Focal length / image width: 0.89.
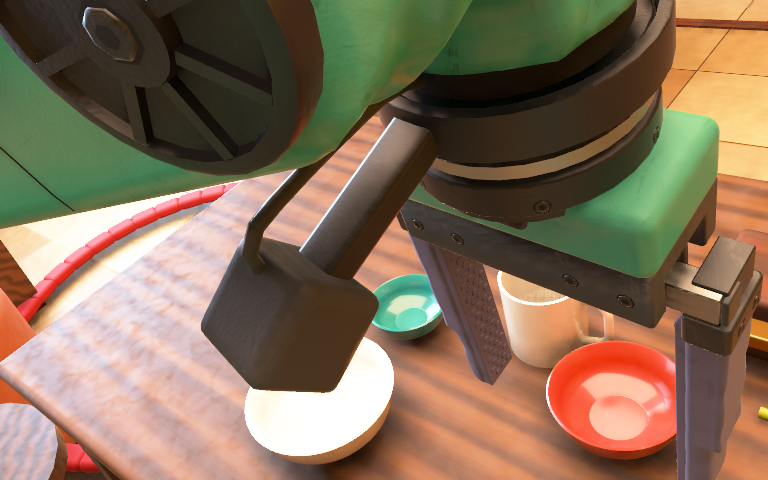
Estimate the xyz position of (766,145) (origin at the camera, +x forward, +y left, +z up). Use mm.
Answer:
(2253, -1255, 310)

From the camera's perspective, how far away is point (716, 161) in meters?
0.167

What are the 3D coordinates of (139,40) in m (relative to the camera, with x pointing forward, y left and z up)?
(0.066, 0.023, 0.019)

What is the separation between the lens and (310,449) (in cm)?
79.5

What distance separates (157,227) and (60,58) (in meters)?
2.809

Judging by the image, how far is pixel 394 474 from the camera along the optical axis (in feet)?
2.487

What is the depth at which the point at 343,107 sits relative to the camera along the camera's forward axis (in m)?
0.072

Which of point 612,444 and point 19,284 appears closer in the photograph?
point 612,444

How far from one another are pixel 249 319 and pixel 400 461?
0.681 m

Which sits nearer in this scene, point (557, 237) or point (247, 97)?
point (247, 97)

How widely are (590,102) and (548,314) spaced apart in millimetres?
656

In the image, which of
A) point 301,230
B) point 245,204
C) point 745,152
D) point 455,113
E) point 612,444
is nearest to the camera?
point 455,113

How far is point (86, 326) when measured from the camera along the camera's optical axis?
3.628 feet

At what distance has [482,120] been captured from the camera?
0.134m

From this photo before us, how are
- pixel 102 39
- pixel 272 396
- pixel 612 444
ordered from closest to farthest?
pixel 102 39
pixel 612 444
pixel 272 396

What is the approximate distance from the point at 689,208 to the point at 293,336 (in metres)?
0.099

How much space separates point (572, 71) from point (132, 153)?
86 mm

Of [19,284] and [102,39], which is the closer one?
[102,39]

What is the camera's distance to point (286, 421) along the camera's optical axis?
0.835m

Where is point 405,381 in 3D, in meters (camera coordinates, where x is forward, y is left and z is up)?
(0.860, -0.027, -0.177)

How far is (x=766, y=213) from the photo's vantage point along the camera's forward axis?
94.8 cm

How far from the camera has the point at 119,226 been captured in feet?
8.837

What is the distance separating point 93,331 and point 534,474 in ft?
2.392
